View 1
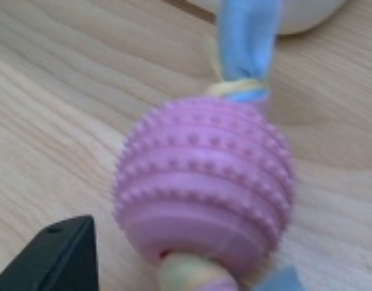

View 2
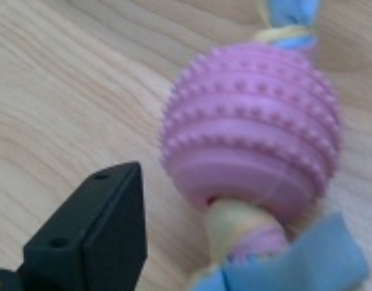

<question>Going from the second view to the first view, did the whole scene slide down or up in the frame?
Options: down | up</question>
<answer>down</answer>
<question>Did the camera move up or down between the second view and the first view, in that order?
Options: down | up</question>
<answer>up</answer>
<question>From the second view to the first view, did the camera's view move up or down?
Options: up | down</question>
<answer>up</answer>
